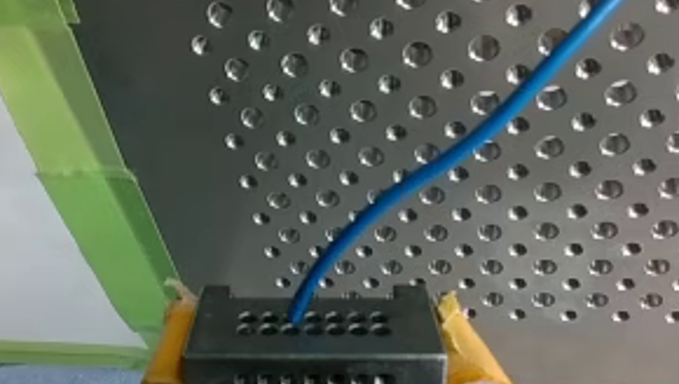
### At what distance from the camera does the perforated table at (623, 277) appear?
11.1 in

### How far away does the green tape at (83, 193) sit from the point where this was shot?
11.6 in

### From where the camera sits, does pixel (10, 111) lie nearer than pixel (10, 214)? Return a boolean.
True

### Please estimate how far the green tape at (83, 193) lies from the perforated table at (623, 277).
8.8 in

### distance camera pixel (188, 92)
9.9 in

